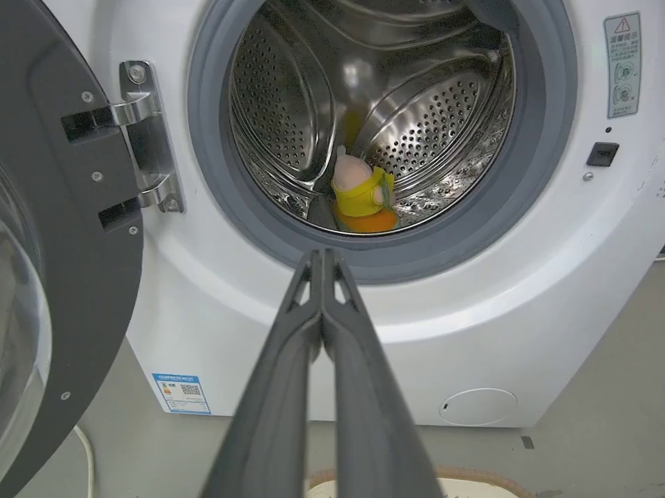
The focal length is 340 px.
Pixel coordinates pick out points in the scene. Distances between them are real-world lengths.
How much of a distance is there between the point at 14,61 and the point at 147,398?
584mm

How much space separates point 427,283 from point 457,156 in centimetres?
35.6

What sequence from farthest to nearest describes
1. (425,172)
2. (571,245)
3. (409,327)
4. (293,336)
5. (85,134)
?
1. (425,172)
2. (409,327)
3. (571,245)
4. (85,134)
5. (293,336)

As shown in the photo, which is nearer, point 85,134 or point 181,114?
point 85,134

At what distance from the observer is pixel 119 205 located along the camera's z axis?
11.36 inches

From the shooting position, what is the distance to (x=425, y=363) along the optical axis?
0.46 m

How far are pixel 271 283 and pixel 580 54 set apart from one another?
1.205ft

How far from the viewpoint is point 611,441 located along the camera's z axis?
0.56 metres

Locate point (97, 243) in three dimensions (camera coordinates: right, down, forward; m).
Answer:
(-0.191, -0.004, 0.270)

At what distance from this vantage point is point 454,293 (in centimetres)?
40.7

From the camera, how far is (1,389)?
0.23 meters

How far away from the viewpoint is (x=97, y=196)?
259 millimetres

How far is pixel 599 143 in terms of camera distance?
0.29m

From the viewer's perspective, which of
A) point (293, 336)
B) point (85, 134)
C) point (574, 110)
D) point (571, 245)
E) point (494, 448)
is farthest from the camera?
point (494, 448)

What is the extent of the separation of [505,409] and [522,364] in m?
0.12

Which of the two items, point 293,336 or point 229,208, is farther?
point 229,208

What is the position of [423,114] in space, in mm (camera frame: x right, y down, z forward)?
(170, -256, 639)

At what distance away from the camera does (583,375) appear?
2.175ft

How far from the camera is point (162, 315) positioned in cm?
42.0

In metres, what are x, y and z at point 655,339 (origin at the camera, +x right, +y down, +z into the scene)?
(0.716, 0.201, 0.733)

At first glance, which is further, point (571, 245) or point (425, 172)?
point (425, 172)

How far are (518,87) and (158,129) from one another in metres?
0.34

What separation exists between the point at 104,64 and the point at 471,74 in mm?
566
